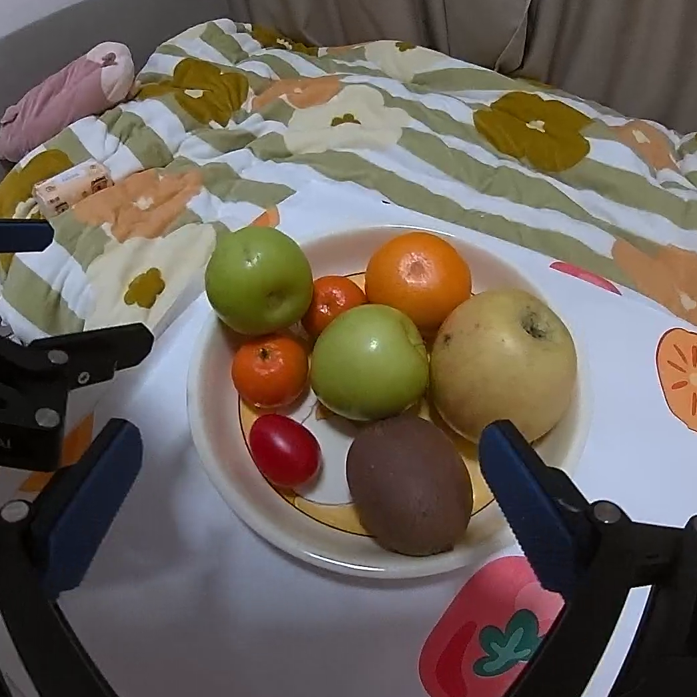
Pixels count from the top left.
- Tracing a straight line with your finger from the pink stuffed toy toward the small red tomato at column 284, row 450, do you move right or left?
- Right.
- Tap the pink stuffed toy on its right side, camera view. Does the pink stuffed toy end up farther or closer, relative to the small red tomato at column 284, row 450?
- Farther.
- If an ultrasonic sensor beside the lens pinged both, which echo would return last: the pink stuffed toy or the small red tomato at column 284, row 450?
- The pink stuffed toy.
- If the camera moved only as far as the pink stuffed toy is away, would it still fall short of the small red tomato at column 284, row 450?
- No.
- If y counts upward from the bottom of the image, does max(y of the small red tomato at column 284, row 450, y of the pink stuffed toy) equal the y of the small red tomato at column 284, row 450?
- No.
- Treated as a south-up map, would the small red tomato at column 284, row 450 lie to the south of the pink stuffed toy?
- No.
